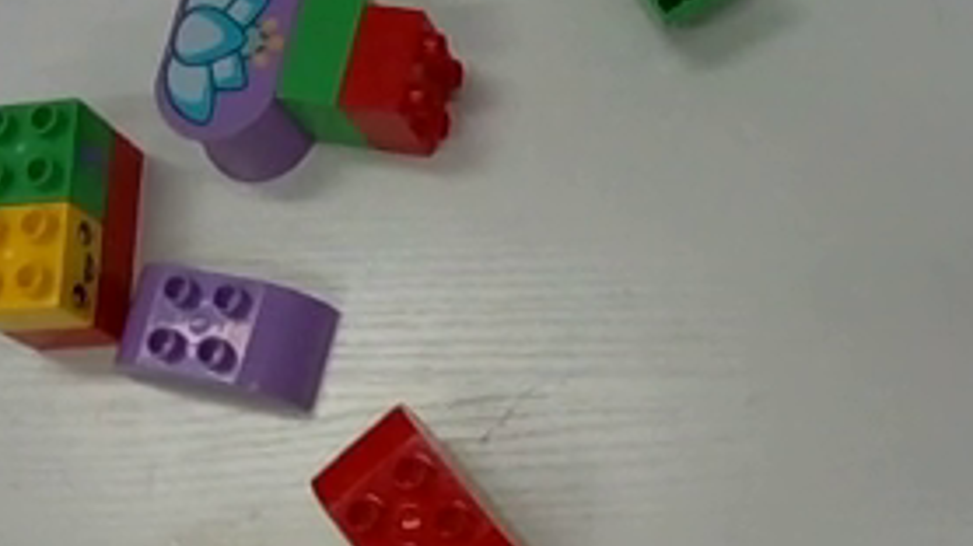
> Would you need to add to the curved purple brick at (x=236, y=5)'s x-coordinate to reach the centre's x?
yes
> To slide the small purple brick at (x=208, y=327) to the horizontal centre of the photo, which way should it move, left or right?
right
